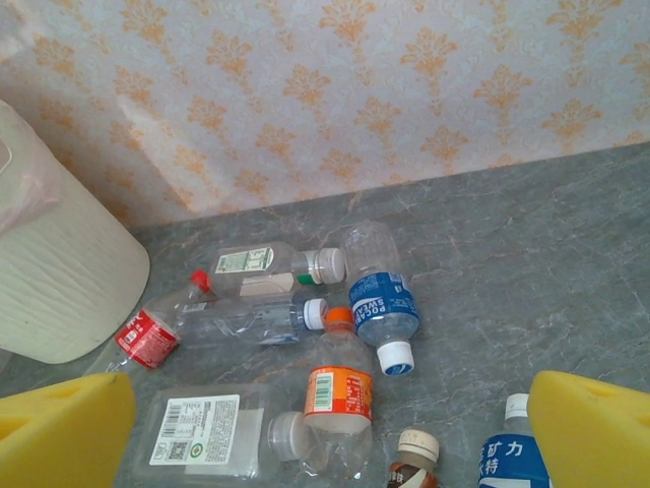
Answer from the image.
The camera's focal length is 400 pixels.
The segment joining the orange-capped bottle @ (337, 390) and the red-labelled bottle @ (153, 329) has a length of 24.8 cm.
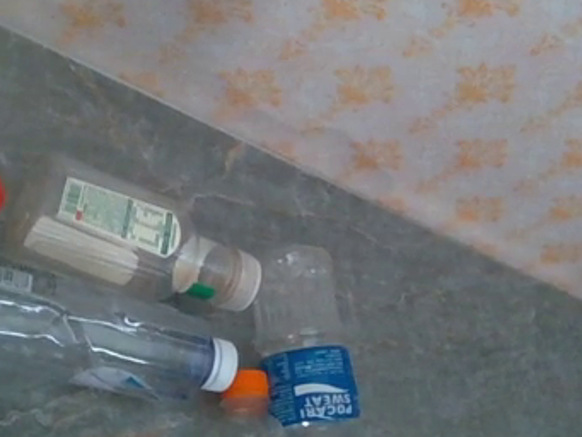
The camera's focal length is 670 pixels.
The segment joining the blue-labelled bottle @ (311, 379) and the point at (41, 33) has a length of 31.2 cm.
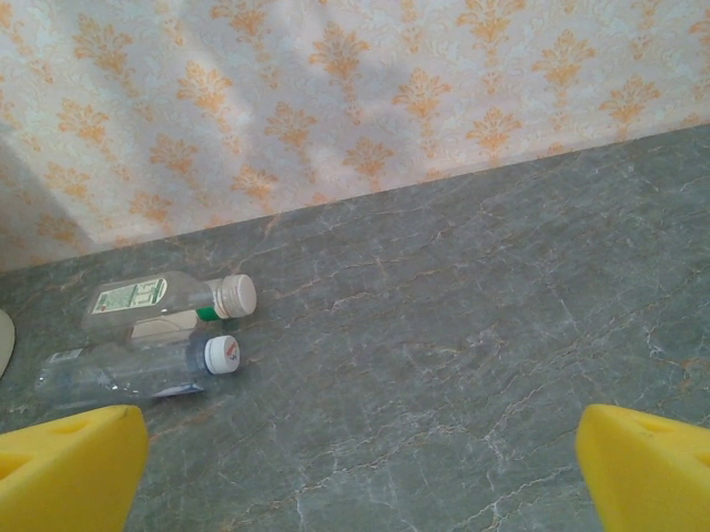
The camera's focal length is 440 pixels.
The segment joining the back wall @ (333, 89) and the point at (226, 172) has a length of 16.5 cm.
